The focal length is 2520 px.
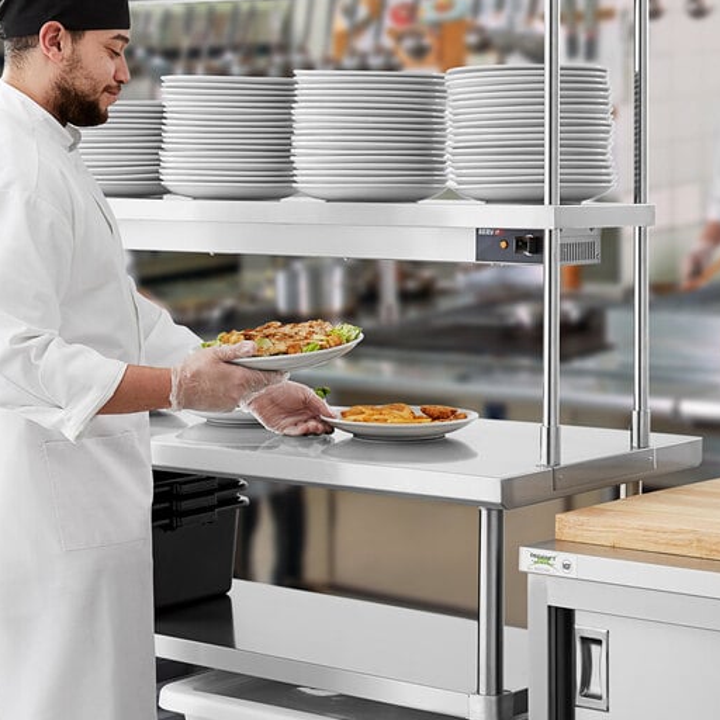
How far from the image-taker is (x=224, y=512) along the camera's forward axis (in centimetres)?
529

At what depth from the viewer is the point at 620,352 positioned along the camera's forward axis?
328 inches

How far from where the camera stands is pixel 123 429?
13.2 ft

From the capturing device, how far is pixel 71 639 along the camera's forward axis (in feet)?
13.1

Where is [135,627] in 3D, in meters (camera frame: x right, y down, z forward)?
(-0.37, 0.44, 4.13)

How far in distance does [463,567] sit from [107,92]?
4973 millimetres

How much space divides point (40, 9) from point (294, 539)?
18.7 ft

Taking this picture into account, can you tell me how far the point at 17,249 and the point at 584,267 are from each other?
4.73m

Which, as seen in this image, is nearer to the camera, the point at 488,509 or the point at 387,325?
the point at 488,509

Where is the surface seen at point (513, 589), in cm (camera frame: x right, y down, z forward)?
(50, 75, 823)

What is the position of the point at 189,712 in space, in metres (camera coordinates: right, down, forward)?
(-0.31, 0.64, 4.60)

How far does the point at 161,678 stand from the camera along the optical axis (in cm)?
550

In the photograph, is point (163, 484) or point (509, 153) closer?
point (509, 153)

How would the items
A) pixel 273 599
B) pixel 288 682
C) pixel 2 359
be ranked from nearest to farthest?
pixel 2 359, pixel 288 682, pixel 273 599

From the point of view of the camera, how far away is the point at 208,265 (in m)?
9.57

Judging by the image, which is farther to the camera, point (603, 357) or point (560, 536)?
point (603, 357)

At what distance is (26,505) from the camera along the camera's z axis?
3920 mm

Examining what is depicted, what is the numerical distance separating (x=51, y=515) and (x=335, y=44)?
200 inches

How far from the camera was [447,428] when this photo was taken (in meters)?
4.41

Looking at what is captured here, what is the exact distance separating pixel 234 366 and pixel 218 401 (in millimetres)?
66

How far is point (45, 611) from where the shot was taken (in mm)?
3972

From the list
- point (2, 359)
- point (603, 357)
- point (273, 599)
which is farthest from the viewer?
point (603, 357)

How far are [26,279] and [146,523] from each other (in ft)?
1.94
